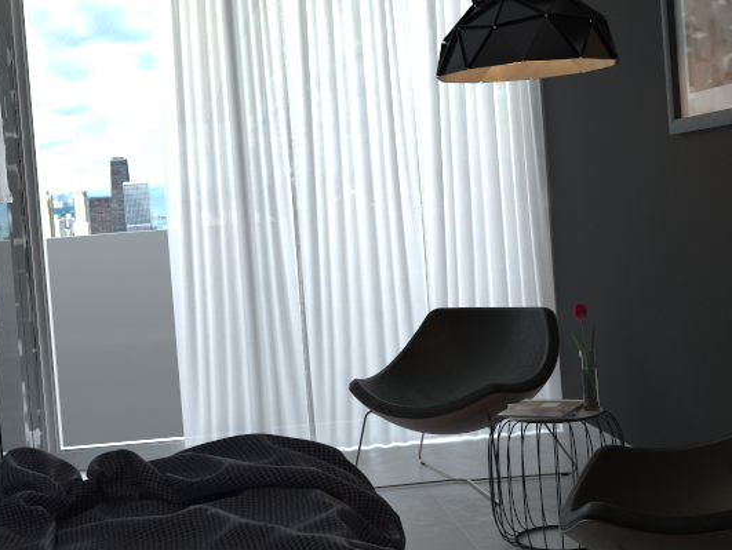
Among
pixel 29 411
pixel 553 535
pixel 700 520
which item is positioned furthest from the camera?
pixel 29 411

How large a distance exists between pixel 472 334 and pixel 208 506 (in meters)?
3.04

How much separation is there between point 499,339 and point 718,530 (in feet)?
8.75

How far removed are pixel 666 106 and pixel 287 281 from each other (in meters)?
2.11

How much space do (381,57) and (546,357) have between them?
176 cm

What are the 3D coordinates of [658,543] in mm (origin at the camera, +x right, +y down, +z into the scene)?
(636, 587, 2709)

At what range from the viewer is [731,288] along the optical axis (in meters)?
4.03

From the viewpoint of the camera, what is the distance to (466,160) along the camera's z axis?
5.86 meters

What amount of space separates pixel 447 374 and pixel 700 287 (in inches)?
53.9

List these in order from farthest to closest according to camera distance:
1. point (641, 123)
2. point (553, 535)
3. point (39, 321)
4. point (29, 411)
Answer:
point (39, 321) > point (29, 411) > point (641, 123) > point (553, 535)

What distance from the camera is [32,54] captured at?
225 inches

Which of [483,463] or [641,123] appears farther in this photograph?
[483,463]

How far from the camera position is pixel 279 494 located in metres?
2.52

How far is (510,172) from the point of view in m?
5.92

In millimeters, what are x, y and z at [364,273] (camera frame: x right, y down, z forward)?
(-9, -7, 5898)

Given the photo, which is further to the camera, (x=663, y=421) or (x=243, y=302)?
(x=243, y=302)

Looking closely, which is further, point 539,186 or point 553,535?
point 539,186

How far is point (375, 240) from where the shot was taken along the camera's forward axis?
5.82 metres

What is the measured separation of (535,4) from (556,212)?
2133 millimetres

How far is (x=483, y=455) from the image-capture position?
5.57 m

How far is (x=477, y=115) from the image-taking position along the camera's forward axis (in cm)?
590

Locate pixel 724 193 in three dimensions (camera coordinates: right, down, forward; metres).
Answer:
(1.16, -0.26, 4.02)

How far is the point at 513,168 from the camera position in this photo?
5.97 m
